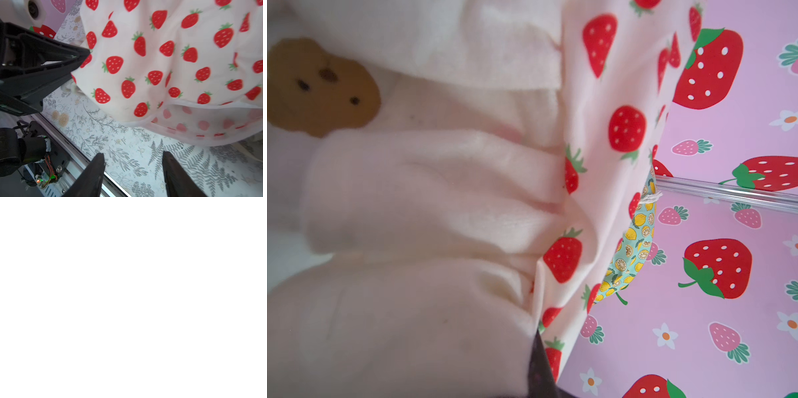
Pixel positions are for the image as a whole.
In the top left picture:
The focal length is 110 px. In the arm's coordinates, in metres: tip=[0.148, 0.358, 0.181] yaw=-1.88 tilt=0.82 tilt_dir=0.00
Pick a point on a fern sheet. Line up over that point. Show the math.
Fern sheet: at (113, 136)
Going straight down, the gripper lands at: (156, 144)
Error right in the image: about -0.107 m
Error up in the image: about 0.015 m
Image right, in the arm's axes = (cos(yaw), sin(yaw)) = (cos(-1.88), sin(-1.88)) = (-0.304, -0.953)
Image up, in the arm's axes = (-sin(yaw), cos(yaw)) = (0.953, -0.304)
Move = error right * image right + error up * image up = -0.107 * (-0.304, -0.953) + 0.015 * (0.953, -0.304) = (0.047, 0.097) m
New position = tip + move = (0.148, 0.358) + (0.047, 0.097) = (0.195, 0.455) m
Distance to move = sqrt(0.047^2 + 0.097^2) = 0.108 m
Lined up already (within 0.02 m)? 0.108 >= 0.02, so no
